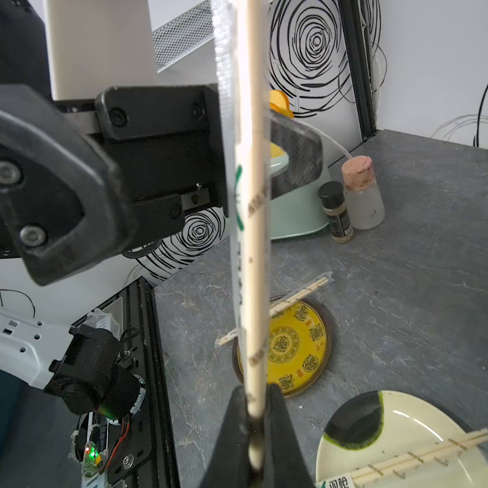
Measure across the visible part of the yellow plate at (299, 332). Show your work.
True size ≈ 12.8 cm
Opposite edges: (297, 393), (302, 300)
Size in the image = √((302 - 297)² + (393 - 300)²) = 93 px
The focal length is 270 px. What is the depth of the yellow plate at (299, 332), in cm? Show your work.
Depth = focal length × true size / size in the image = 270 × 12.8 / 93 = 37.2 cm
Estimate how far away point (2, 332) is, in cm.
31.9
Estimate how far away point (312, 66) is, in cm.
65.3
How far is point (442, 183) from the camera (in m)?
0.498
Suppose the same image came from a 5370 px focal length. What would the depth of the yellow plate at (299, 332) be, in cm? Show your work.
Depth = focal length × true size / size in the image = 5370 × 12.8 / 93 = 739.1 cm
